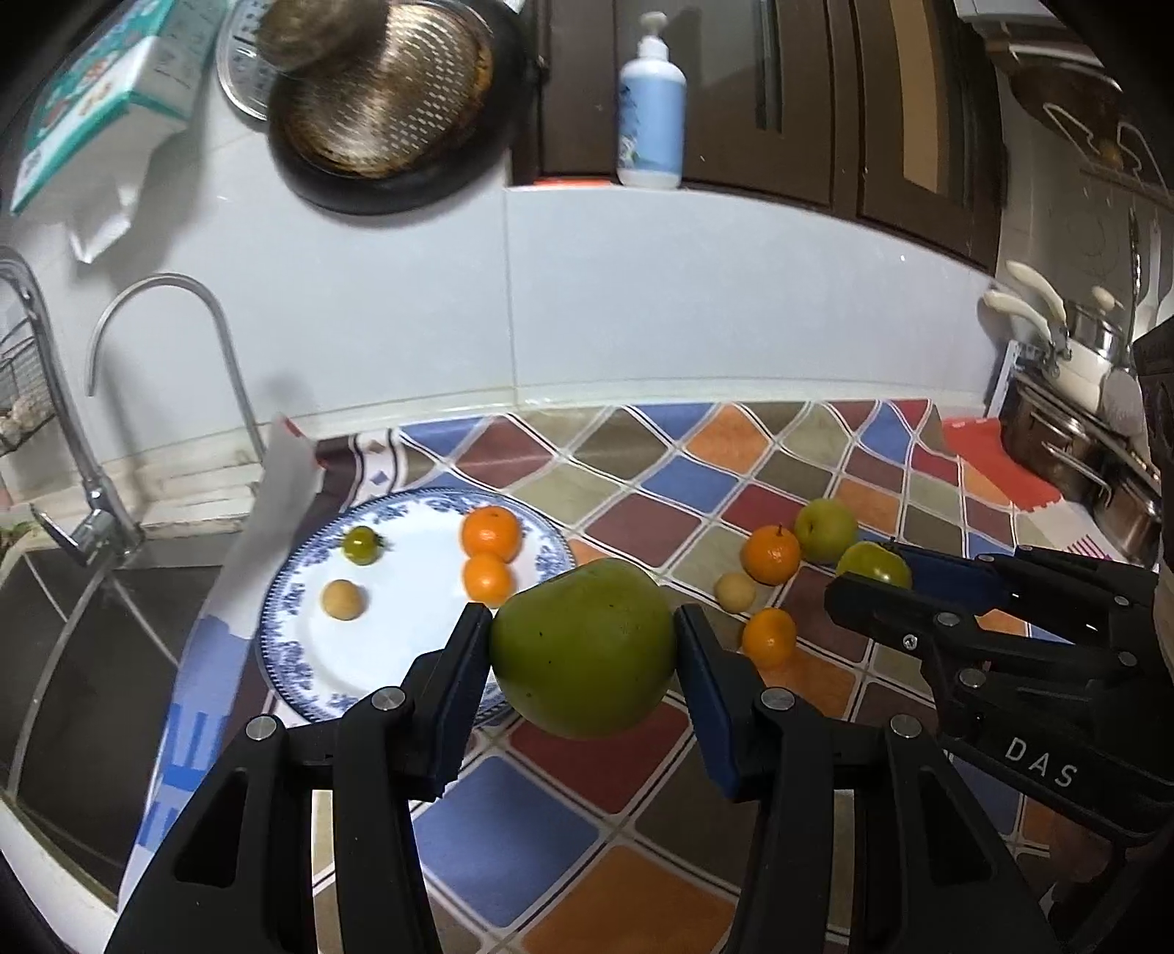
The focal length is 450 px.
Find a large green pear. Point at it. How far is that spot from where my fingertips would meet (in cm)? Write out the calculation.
Where the fingertips would meet: pixel (580, 616), depth ≈ 13.1 cm
Large green pear: pixel (584, 657), depth ≈ 9.8 cm
Forward = object depth - fingertip depth = 9.8 - 13.1 = -3.3 cm
Right of the fingertips ≈ 0.1 cm
Down from the fingertips ≈ 0.1 cm
Distance = √(forward² + right² + down²) = √((-3.3)² + 0.1² + 0.1²) = 3.3 cm
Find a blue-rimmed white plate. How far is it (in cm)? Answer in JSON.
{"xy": [309, 646], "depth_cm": 23.6}
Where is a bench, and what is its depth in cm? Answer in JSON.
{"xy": [661, 470], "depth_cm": 40.6}
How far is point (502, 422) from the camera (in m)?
0.400
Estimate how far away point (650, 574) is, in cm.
30.2
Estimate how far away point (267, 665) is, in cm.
21.1
